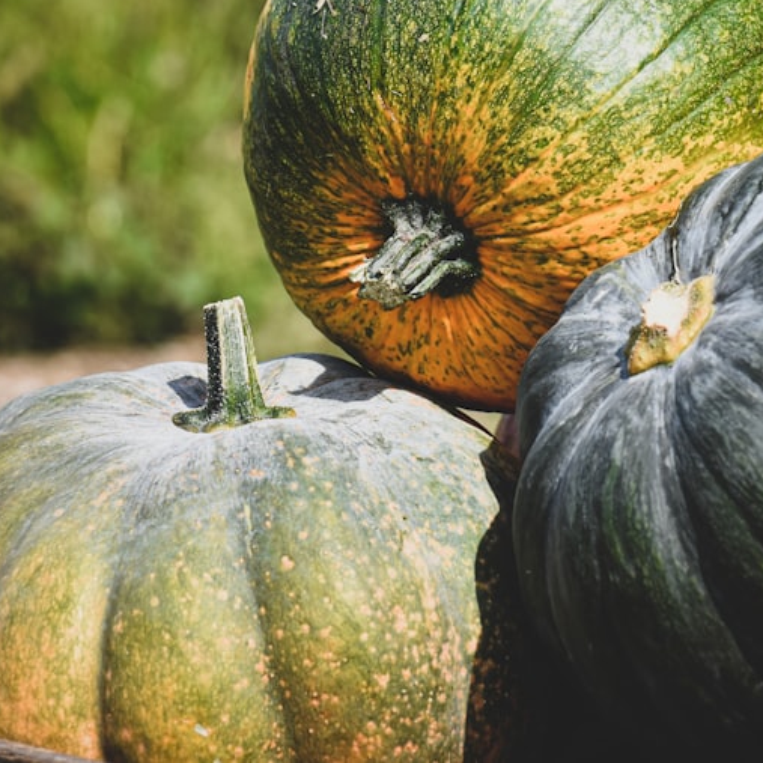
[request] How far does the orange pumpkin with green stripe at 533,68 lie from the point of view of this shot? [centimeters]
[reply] Approximately 98.9 centimeters.
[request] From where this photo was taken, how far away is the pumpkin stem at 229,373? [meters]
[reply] Approximately 0.980 meters.
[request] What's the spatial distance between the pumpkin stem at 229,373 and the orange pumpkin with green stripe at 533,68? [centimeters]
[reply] Approximately 19.3 centimeters.
